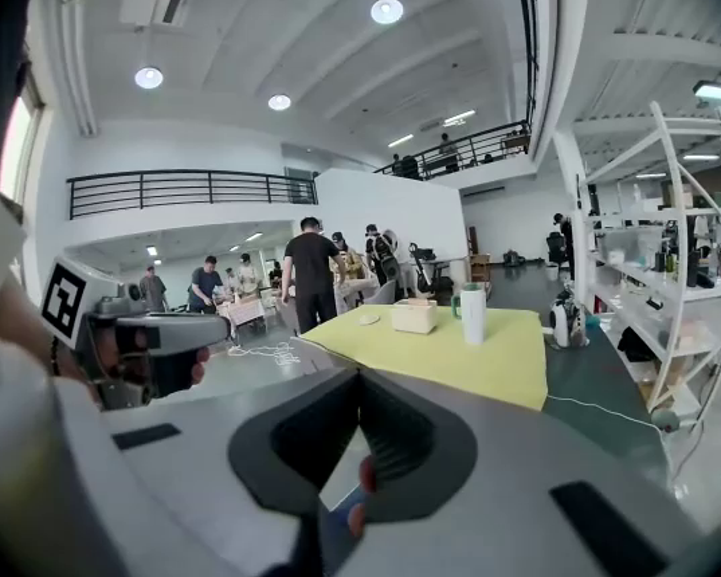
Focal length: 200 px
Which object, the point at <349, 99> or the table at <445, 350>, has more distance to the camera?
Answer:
the point at <349, 99>
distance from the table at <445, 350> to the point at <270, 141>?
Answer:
about 22.0 ft
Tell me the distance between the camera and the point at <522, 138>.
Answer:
about 11.0 ft
